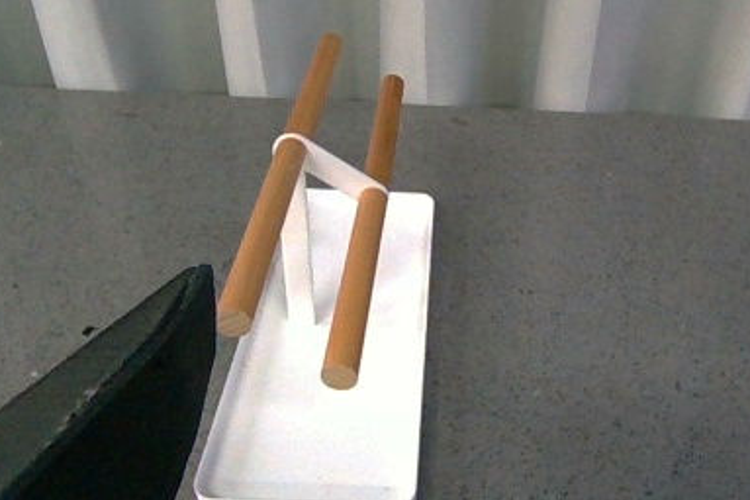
wrist cam: the white rack at (324, 406) above or below the jaws' center line, how far
Answer:
To line the gripper up with the white rack at (324, 406) in its own frame, it must move 26.6 cm down.
Looking at the gripper, is the white rack at (324, 406) off to its left or its right?
Answer:
With the gripper as reference, the white rack at (324, 406) sits to the left.
Compute the depth of the white rack at (324, 406) in camera coordinates.
Answer:
From the lens, the white rack at (324, 406) is about 41.8 cm away.
